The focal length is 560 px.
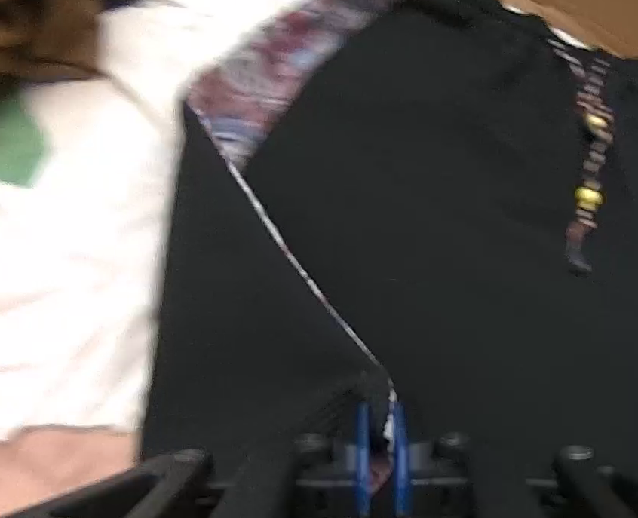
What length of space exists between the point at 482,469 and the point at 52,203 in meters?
0.224

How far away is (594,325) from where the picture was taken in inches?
11.11

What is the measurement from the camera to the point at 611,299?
29.6 centimetres

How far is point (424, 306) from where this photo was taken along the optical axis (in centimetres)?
26.1

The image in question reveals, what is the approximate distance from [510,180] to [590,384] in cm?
13.7

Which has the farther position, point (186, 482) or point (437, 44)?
point (437, 44)

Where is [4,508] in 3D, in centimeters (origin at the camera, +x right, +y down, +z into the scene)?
(-12.1, 9.2, 16.9)

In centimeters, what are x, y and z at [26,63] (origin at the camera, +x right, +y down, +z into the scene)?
(-16.1, -10.6, 25.8)

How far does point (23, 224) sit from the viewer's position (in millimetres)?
228

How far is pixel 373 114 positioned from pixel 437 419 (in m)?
0.187

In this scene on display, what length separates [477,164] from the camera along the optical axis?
0.328 m

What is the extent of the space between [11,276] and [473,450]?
20.5 centimetres

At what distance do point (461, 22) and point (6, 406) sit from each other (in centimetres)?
40.5

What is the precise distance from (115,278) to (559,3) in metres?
0.588

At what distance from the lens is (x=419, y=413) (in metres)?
0.229

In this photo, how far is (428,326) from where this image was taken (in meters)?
0.255

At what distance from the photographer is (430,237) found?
0.286 metres

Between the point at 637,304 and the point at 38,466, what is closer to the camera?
the point at 38,466

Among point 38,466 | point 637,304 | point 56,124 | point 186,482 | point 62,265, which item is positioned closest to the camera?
point 186,482

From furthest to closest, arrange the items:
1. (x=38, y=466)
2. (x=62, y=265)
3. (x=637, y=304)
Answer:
(x=637, y=304) → (x=62, y=265) → (x=38, y=466)

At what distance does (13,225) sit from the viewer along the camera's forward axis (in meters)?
0.226

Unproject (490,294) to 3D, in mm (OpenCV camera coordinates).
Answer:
(88, 18, 276)

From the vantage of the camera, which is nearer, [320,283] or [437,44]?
[320,283]
